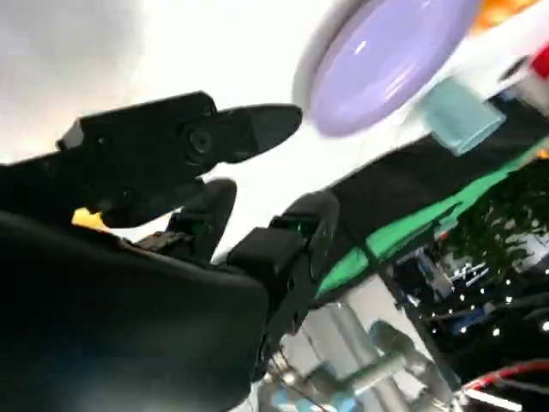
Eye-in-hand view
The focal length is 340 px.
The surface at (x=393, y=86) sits 400 mm from the camera.
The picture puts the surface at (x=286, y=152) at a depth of 413 mm.
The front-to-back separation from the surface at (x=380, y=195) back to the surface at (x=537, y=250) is 2943 mm.
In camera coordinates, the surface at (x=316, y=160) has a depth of 485 mm.
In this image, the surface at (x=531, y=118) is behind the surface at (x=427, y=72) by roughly 583 mm.
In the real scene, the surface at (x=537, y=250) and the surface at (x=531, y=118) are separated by 3804 mm, point to point.
